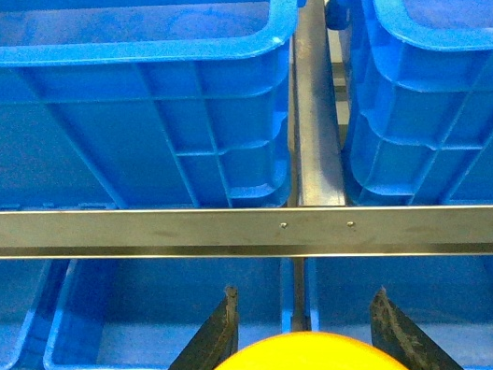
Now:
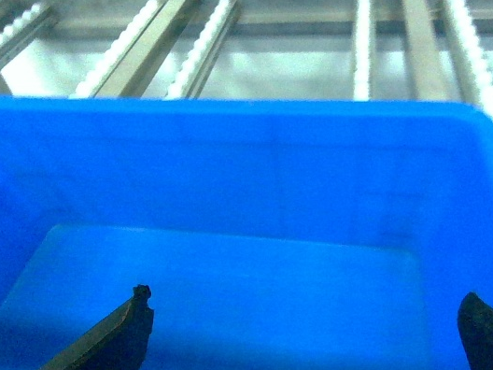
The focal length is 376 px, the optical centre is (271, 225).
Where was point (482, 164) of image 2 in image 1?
out of view
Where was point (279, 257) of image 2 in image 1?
[171, 16]
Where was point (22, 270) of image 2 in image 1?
out of view
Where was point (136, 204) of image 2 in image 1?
out of view
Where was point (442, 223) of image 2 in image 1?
out of view
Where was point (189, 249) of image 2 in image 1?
[98, 19]
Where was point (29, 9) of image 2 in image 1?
out of view
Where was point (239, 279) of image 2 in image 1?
[141, 33]
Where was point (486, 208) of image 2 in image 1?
out of view
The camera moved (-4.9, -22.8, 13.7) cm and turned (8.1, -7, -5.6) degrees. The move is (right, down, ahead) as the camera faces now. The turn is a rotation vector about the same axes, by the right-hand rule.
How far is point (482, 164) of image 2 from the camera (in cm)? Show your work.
In image 1: out of view, so can't triangulate
Depth ≈ 21.4 cm
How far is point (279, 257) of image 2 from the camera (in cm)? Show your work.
In image 1: (171, 16)
Lens distortion: small
With the camera's turn undone = (171, 16) rotated by (-8.1, 7, 5.6) degrees = (240, 79)
Disparity in y = 79 - 257 = -178 px
Pixels from centre = 79 - 225 = -146 px
Depth = (focal length × move down - pixels from centre × move ahead) / disparity = (376 × (-22.8) - (-146) × 13.7) / (-178) = (-8572.8 - (-2000.2)) / (-178) = -6572.6 / (-178) = 36.9 cm
